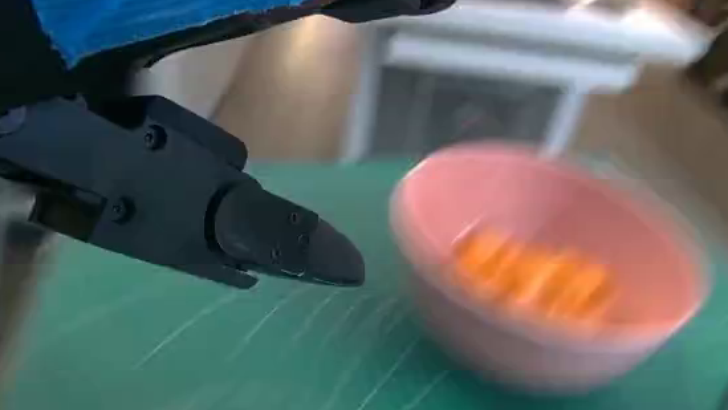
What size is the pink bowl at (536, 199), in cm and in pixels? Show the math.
Physical span ≈ 17.5 cm
Opposite edges: (392, 207), (670, 335)
Apparent span = sqrt((670 - 392)^2 + (335 - 207)^2) = 306 px
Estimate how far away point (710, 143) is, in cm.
224.2
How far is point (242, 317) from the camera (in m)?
0.370
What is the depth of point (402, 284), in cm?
42.0
